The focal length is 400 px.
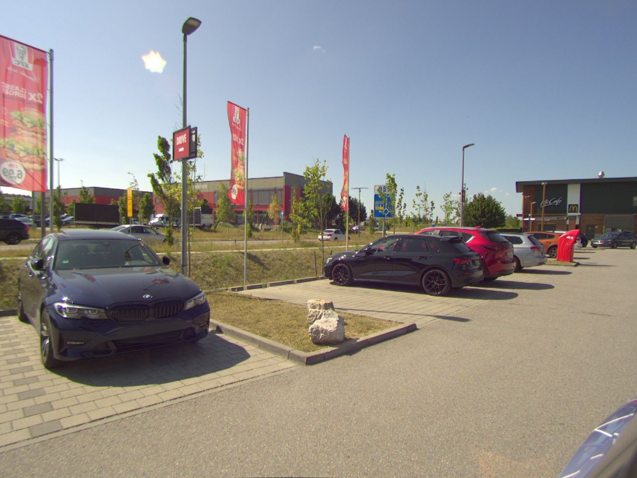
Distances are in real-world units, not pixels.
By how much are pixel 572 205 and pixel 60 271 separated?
7613cm

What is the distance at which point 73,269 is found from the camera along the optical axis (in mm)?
4808

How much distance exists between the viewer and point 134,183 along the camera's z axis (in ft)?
134

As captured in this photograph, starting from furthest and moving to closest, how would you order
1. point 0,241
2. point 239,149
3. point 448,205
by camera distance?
point 448,205 → point 0,241 → point 239,149

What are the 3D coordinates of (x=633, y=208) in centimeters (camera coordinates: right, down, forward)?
(4743, -444, 6341)

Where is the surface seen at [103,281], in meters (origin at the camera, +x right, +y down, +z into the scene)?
(-2.41, 0.45, 4.27)

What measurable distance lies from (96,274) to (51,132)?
29.6 feet

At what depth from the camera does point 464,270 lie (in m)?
9.34

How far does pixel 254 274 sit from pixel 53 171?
9.68 meters

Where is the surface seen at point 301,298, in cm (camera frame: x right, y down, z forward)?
(-38, 128, 883)

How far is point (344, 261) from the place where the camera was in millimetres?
11455

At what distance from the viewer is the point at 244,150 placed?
1678 cm

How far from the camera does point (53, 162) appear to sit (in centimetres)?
1127

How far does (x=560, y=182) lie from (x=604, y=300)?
66415 mm

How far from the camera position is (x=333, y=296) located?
902 cm

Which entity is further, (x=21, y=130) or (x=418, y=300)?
(x=21, y=130)

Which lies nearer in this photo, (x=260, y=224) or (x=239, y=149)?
(x=239, y=149)

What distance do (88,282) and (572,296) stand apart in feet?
32.8

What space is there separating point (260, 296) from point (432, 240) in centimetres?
442

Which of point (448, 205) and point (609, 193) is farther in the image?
point (609, 193)

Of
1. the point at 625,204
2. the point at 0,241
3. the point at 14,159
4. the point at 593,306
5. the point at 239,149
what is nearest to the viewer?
the point at 593,306

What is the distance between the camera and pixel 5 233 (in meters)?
24.0

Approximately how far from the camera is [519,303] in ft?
28.0
